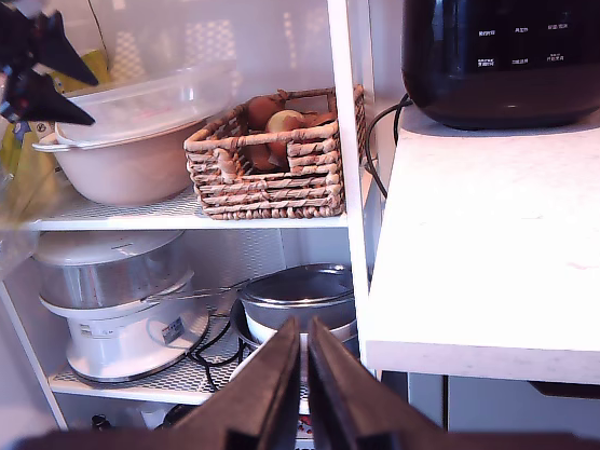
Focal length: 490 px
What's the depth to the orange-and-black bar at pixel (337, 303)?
I can't tell, because I don't see any orange-and-black bar.
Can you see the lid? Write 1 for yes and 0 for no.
1
